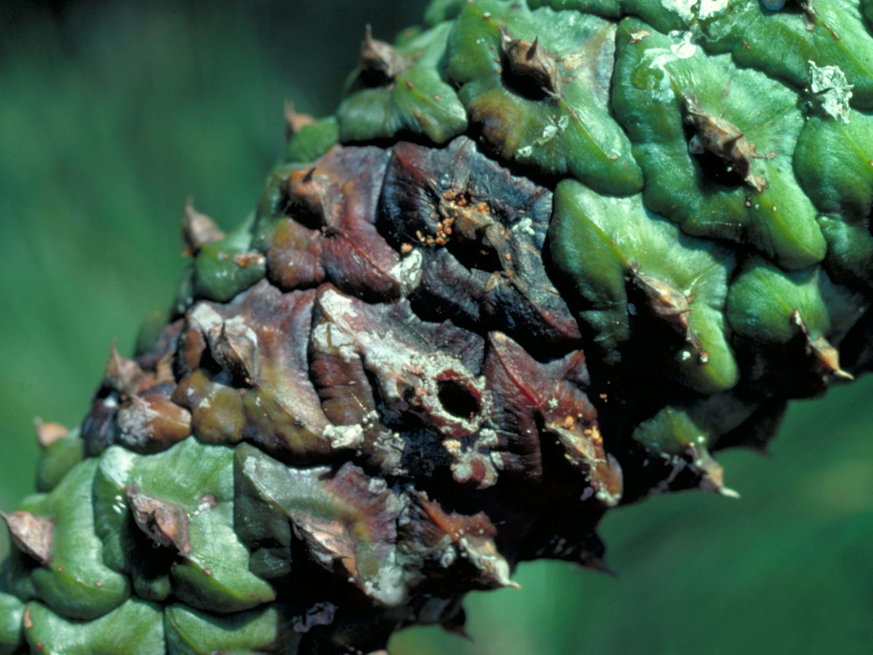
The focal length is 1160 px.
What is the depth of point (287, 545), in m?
0.06
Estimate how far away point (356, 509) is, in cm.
6.1
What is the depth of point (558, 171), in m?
0.06
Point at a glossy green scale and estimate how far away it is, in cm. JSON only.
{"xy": [703, 174], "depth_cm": 5.7}
